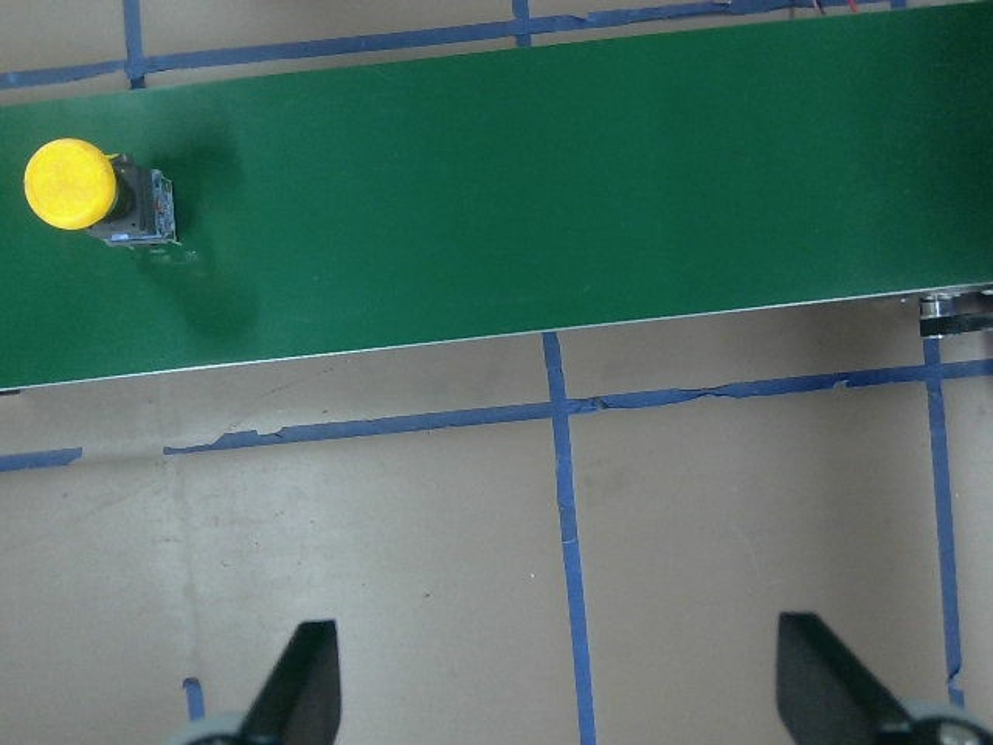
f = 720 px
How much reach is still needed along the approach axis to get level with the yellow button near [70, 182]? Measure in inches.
Approx. 7 in.
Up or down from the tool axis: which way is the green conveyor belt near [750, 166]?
You'd move up.
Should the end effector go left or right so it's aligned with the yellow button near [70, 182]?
Left, judging by the image.
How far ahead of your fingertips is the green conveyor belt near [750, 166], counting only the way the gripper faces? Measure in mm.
Roughly 238 mm ahead of the tips.
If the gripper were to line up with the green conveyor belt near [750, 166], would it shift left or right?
It's right for the green conveyor belt near [750, 166].
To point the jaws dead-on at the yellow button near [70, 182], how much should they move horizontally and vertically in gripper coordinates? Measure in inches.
It's 8 in to the left and 5 in up.
